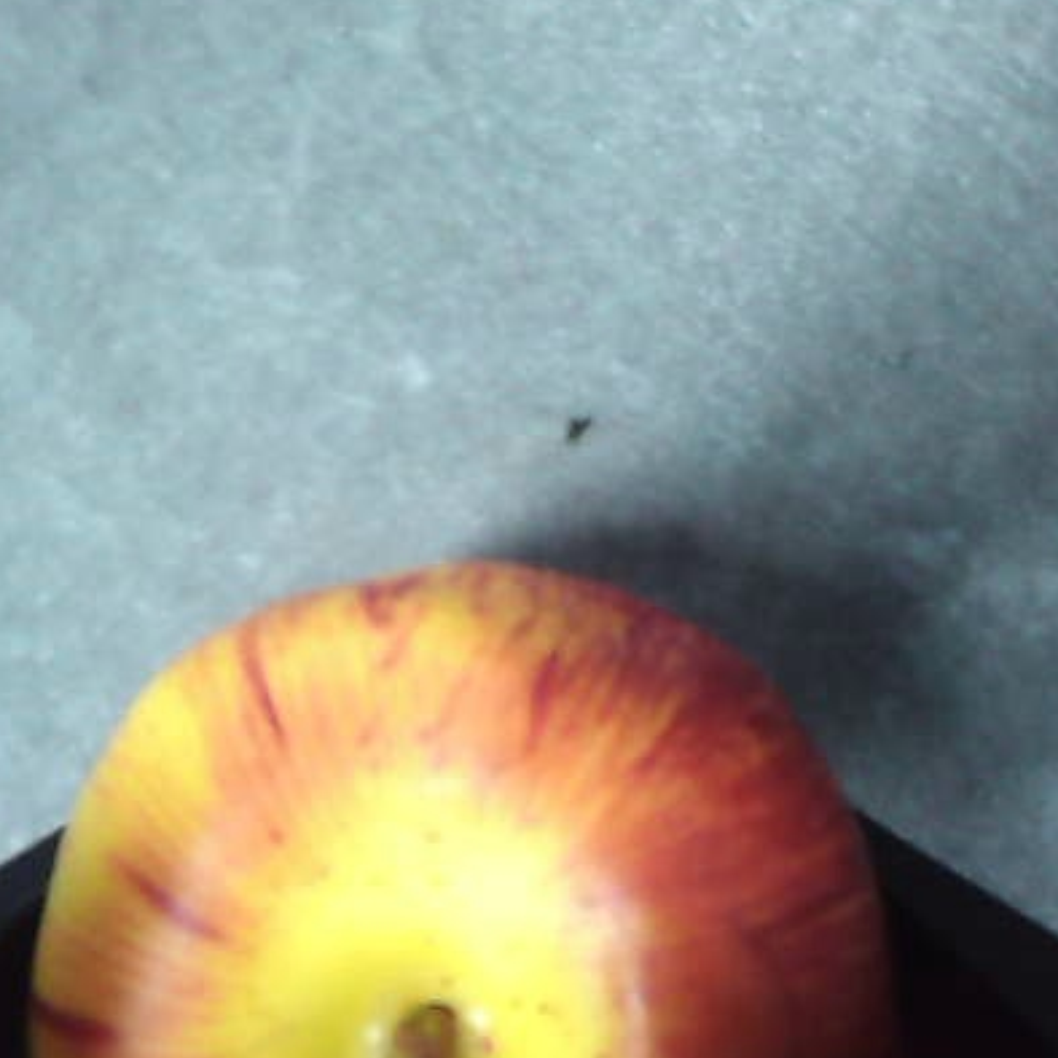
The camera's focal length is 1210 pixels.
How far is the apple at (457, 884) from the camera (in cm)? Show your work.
True size ≈ 5.8 cm
Opposite edges: (52, 884), (874, 884)
Size in the image = 874 - 52 = 822 px
Depth = focal length * true size / size in the image = 1210 * 5.8 / 822 = 8.5 cm
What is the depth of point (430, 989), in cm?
7.8
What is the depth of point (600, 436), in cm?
14.1
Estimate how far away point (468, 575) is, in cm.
9.1
